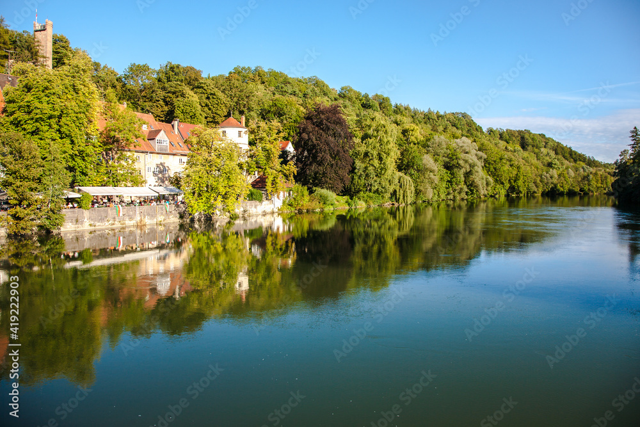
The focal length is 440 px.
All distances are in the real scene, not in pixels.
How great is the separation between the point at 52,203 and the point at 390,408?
2689 cm

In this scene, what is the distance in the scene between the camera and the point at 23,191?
25859 mm

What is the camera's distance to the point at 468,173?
7362cm

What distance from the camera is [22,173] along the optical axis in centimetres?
2580

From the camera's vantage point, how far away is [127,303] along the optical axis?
14.7 metres

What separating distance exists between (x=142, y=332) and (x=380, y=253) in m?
14.8

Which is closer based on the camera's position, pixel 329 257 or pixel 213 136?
pixel 329 257

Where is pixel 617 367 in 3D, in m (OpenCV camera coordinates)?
(7.07, 3.65, 10.41)

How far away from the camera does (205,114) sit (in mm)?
66000

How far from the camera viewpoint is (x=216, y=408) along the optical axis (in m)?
8.66

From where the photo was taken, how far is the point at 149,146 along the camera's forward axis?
46.4 metres

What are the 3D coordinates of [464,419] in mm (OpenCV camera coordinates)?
(2742, 3915, 8328)

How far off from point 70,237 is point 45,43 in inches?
1309

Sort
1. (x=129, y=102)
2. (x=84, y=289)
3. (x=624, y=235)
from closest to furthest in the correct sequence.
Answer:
(x=84, y=289) < (x=624, y=235) < (x=129, y=102)

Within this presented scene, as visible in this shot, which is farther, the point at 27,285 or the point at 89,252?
the point at 89,252

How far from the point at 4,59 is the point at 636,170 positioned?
86291 mm

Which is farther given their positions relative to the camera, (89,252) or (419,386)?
(89,252)

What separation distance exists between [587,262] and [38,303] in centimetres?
2381

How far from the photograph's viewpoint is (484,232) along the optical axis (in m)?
32.8

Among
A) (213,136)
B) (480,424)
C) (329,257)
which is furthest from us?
(213,136)

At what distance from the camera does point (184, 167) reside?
36.7 meters

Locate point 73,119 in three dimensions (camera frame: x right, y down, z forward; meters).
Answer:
(-18.01, -6.87, 32.00)

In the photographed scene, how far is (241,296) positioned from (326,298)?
10.1 feet
